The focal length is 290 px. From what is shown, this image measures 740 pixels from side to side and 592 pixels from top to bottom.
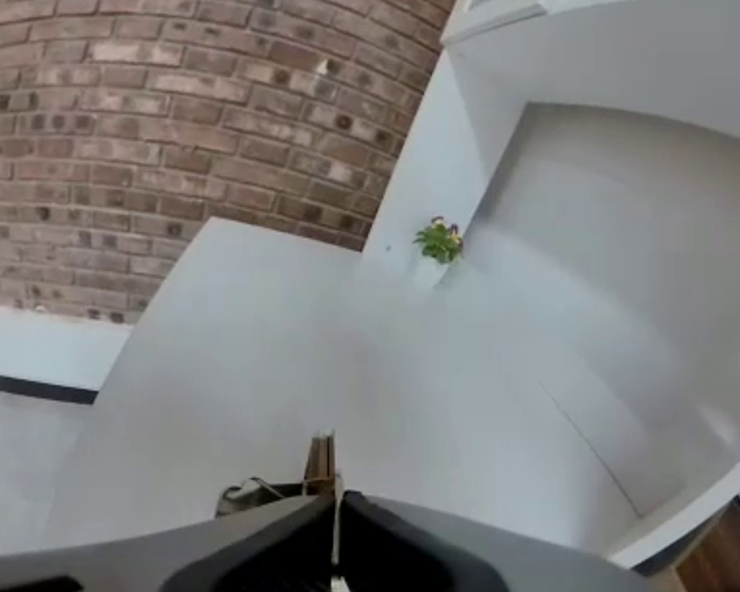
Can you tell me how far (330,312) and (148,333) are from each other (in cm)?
22.3

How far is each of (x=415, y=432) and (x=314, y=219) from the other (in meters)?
0.651

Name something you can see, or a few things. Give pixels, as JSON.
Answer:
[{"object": "clip", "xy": [318, 465]}]

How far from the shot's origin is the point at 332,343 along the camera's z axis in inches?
12.79

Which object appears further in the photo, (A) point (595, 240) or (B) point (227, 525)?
(A) point (595, 240)

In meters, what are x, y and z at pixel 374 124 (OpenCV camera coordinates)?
(0.017, -0.428, 0.702)

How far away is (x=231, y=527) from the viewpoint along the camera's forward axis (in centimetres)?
6.2

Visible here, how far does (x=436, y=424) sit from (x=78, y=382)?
1145 millimetres

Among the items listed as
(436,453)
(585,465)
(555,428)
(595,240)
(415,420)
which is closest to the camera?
(436,453)

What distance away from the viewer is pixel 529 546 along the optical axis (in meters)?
0.055

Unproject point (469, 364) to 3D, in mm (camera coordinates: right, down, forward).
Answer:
(145, 96, 406)

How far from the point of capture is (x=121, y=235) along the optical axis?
617 mm

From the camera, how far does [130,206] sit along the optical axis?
1.962 ft

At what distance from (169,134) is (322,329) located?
2.037 feet

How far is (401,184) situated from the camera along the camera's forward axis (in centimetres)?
65.6

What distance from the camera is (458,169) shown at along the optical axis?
0.669m

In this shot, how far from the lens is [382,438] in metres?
0.225

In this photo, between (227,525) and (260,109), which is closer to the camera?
(227,525)
